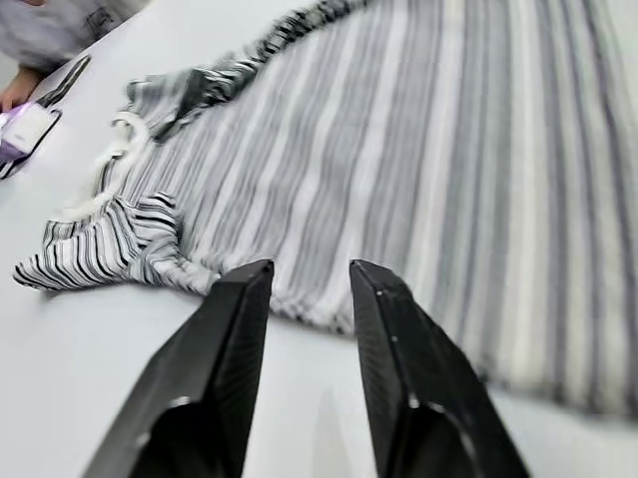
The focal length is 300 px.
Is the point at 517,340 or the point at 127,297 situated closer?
the point at 517,340

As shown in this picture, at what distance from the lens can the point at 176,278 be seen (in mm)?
193

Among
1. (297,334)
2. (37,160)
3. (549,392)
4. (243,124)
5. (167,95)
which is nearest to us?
(549,392)

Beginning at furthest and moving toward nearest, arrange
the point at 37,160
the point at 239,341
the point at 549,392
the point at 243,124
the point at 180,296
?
1. the point at 37,160
2. the point at 243,124
3. the point at 180,296
4. the point at 549,392
5. the point at 239,341

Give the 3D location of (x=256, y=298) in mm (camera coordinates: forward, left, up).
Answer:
(77, 16, -15)

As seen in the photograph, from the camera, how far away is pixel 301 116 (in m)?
0.229

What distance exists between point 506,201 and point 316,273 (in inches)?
3.68

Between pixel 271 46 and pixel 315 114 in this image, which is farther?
pixel 271 46

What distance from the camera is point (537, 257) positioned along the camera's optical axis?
0.117m

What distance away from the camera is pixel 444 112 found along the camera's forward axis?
0.175 meters

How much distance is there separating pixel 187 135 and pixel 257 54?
107mm

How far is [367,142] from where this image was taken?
188 mm

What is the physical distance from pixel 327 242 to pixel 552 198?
10.0cm

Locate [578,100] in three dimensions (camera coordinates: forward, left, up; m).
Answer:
(0.143, -0.121, 0.064)

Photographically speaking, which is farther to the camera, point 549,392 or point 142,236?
point 142,236

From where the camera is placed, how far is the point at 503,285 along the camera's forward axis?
0.384ft

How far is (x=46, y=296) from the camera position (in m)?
0.258

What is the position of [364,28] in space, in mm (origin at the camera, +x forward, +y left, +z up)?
(256, -37, 171)

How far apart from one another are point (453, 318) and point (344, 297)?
48mm

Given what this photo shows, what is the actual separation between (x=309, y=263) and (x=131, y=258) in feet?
0.480

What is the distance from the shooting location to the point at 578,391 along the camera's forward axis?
93 mm

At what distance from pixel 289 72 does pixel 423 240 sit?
207mm

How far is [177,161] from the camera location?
27.8cm
